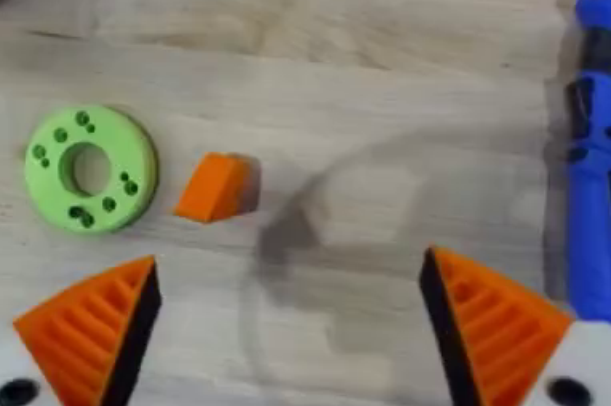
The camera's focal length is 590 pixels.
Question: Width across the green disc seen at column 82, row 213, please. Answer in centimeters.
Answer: 9.3 cm

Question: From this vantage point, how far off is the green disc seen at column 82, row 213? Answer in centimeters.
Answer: 40.6 cm

